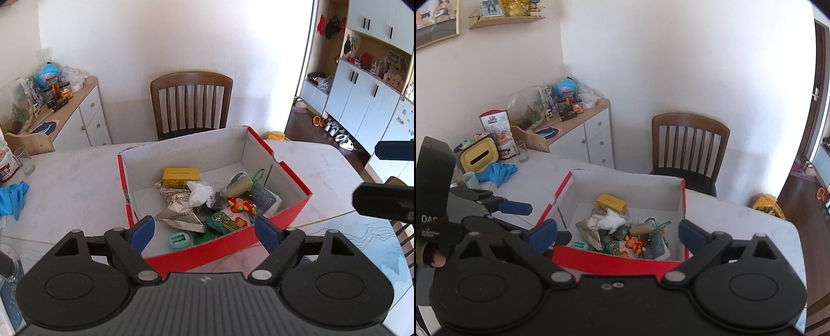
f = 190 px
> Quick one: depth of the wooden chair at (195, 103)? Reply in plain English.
Around 1092 mm.
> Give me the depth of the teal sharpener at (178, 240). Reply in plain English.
It's about 316 mm away.
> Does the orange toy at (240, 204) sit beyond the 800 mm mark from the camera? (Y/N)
N
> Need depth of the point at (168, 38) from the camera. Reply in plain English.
Maybe 841 mm.
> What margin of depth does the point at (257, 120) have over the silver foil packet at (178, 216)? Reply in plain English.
991 mm farther.
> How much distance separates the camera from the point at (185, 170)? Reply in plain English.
Estimated at 386 mm.
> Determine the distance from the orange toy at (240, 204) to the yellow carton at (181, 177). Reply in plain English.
It's about 126 mm.
